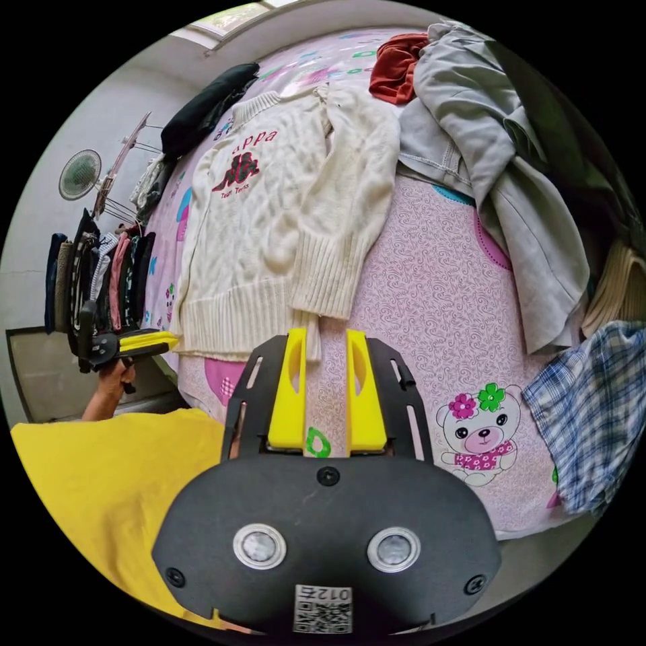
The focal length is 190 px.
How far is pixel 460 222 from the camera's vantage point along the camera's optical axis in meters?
0.157

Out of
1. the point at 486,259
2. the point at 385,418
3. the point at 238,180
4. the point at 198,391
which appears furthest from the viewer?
the point at 198,391

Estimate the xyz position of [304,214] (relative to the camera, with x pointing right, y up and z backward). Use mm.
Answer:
(-26, 157, -234)

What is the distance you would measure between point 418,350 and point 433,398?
5.5cm

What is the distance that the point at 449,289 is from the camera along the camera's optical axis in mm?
168

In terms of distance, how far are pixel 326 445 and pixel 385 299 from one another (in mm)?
200

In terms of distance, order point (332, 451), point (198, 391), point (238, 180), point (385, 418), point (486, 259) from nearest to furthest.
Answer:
point (385, 418) < point (486, 259) < point (332, 451) < point (238, 180) < point (198, 391)

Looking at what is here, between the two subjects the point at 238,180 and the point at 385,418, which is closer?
the point at 385,418

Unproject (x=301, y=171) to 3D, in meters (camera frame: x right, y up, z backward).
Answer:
(-0.033, 0.243, -0.233)

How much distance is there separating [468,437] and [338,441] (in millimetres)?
160

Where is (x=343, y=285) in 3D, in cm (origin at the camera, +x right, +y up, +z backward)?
(2.3, 4.9, -21.3)

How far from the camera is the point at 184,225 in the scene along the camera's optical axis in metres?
0.406

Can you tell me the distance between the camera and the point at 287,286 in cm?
23.9

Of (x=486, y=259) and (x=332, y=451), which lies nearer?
(x=486, y=259)

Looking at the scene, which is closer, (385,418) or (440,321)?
(385,418)

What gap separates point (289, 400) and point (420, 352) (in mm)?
159

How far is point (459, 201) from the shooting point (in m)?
0.154

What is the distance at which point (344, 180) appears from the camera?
21.0cm

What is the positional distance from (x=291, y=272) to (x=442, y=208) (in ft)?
0.658

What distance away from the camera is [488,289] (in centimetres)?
14.9

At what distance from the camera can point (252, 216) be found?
0.881 feet

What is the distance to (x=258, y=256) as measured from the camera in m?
0.260

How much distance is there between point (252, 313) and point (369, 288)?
6.56 inches
